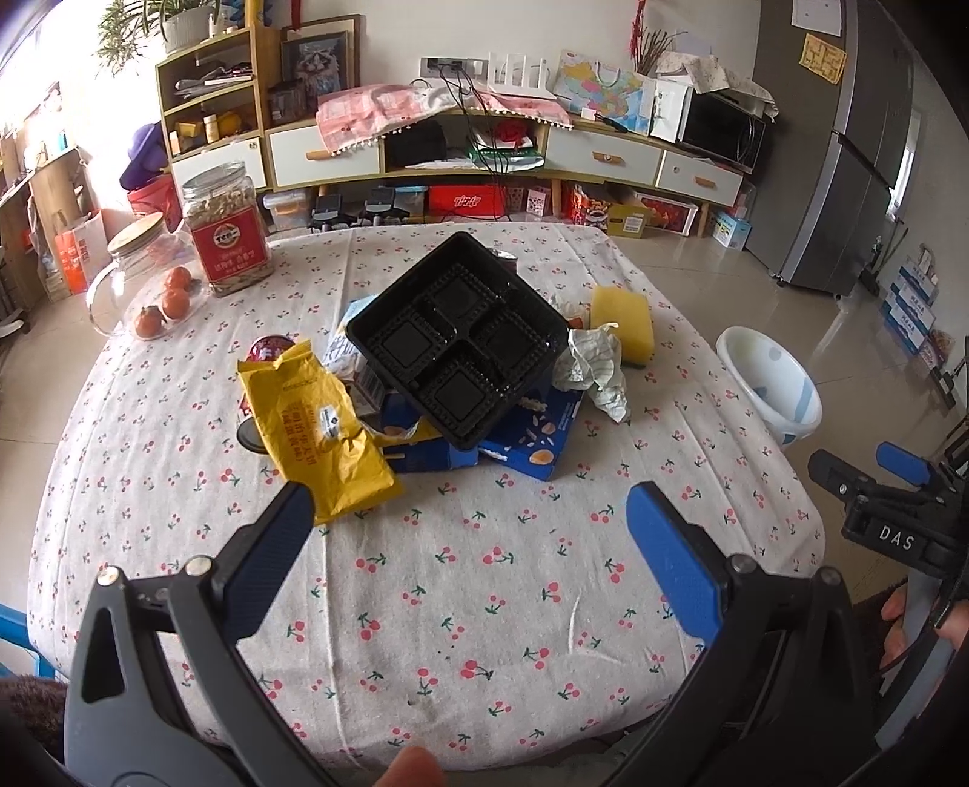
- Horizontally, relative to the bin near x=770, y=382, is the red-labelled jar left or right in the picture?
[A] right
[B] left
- [B]
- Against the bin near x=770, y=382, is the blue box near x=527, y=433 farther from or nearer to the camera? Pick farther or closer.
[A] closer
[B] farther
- [A]
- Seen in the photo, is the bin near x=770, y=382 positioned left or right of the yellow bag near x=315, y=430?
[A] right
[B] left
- [A]
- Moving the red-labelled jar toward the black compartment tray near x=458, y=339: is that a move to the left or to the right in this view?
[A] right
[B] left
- [A]
